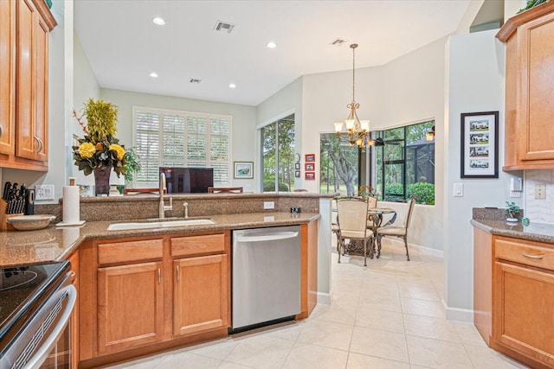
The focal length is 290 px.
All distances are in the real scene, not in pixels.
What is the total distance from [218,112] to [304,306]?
6648 mm

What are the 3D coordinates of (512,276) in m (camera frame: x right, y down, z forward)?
(1.58, 0.62, 1.96)

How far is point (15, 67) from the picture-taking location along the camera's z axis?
1678 mm

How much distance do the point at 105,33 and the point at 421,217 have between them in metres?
5.81

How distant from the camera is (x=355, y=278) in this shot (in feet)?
12.2

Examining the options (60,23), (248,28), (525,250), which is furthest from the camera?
(248,28)

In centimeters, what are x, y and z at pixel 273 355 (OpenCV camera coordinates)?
(-3, 121, 208)

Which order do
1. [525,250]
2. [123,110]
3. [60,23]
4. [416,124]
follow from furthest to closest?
[123,110]
[416,124]
[60,23]
[525,250]

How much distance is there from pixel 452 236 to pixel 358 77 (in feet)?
13.5

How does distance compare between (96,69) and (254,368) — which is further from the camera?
(96,69)

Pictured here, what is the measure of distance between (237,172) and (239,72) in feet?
10.1

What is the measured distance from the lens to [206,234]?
2137 mm

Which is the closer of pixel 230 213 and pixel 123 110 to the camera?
pixel 230 213

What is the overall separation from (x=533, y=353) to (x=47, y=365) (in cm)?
258

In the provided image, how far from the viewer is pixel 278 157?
7.60m

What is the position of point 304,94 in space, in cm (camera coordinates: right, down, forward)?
(57, -189, 617)

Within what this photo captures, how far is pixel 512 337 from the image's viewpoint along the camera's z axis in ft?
6.44

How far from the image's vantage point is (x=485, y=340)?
7.39ft

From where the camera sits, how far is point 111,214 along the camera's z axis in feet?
7.93

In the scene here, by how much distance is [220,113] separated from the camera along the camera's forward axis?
8.19 metres

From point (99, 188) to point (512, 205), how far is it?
11.3ft

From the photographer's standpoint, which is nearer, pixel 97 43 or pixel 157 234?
pixel 157 234

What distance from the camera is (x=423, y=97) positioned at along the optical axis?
491 centimetres
